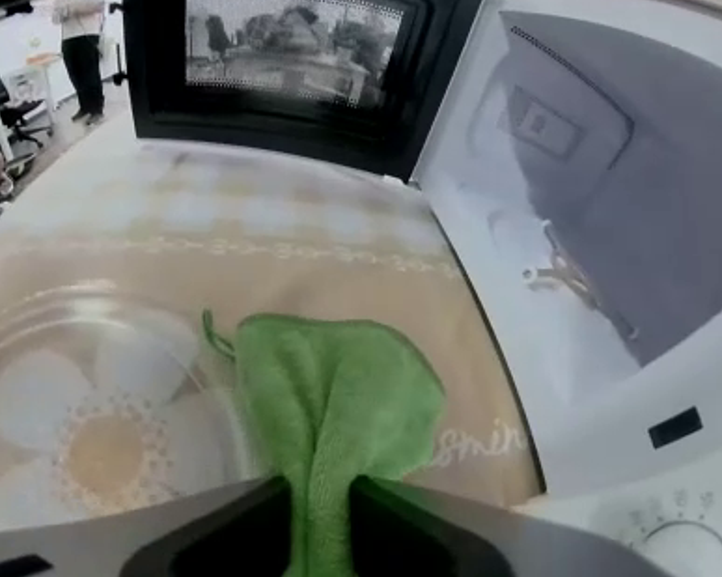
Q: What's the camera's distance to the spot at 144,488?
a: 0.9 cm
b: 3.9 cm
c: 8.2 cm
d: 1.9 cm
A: c
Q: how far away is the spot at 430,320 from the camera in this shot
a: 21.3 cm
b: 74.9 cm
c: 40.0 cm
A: a
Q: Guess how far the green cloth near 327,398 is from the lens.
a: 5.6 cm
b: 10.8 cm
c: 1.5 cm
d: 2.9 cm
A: b
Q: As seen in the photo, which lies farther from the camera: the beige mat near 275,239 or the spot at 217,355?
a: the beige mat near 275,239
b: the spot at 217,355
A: a
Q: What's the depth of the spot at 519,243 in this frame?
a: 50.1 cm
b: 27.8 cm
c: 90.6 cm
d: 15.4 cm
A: b
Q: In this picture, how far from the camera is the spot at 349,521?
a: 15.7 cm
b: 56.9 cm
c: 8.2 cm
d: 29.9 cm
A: c
